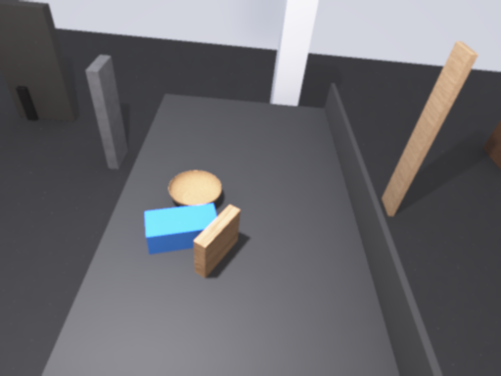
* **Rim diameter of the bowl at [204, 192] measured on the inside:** 0.190m
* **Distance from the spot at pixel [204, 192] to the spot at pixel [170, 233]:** 0.309m
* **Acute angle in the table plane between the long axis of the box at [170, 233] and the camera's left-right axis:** 15°
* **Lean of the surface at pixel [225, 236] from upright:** 0°
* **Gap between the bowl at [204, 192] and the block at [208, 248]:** 0.122m
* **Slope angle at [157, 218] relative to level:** 0°
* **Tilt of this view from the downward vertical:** 48°
